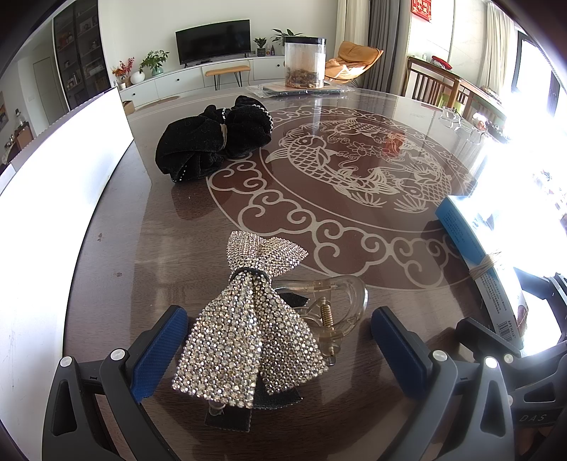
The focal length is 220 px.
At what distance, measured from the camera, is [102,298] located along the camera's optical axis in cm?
11.8

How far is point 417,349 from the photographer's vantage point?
6.4 centimetres

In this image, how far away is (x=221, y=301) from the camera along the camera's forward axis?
0.252 feet

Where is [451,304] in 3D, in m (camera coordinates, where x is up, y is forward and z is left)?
(-0.041, 0.115, -0.123)

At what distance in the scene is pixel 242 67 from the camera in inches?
72.91

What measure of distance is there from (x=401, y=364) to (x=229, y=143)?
0.688ft

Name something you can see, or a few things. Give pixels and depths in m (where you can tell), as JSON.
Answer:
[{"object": "glass table", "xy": [354, 220]}, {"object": "rhinestone bow hair clip", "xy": [248, 319], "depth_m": 0.074}, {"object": "clear jar", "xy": [304, 62]}, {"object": "black velvet scrunchie", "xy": [216, 137], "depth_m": 0.169}, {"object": "white board", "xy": [53, 177]}]

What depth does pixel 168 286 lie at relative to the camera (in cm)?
12.6

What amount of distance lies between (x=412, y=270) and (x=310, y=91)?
1.325ft

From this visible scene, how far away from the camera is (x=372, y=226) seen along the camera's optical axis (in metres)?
0.15

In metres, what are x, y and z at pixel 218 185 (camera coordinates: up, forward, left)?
(0.054, 0.183, 0.052)

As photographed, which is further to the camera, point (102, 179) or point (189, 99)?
point (189, 99)

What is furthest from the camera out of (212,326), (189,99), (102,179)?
(189,99)

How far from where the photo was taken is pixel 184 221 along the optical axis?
6.24 inches

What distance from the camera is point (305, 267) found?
0.443ft

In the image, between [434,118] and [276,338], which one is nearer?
[276,338]

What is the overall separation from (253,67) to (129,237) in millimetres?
2791

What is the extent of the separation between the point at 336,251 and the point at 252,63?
2.82 metres
